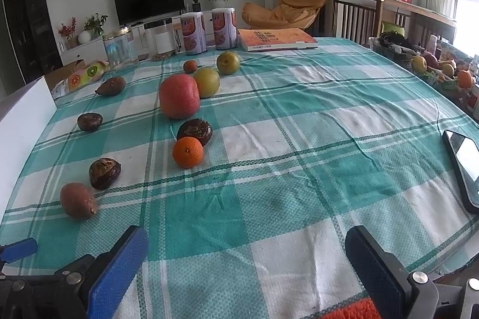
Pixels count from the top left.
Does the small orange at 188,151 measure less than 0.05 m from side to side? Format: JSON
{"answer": true}
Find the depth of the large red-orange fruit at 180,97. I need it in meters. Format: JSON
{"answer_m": 0.305}
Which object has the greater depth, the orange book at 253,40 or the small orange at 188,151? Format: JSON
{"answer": "orange book"}
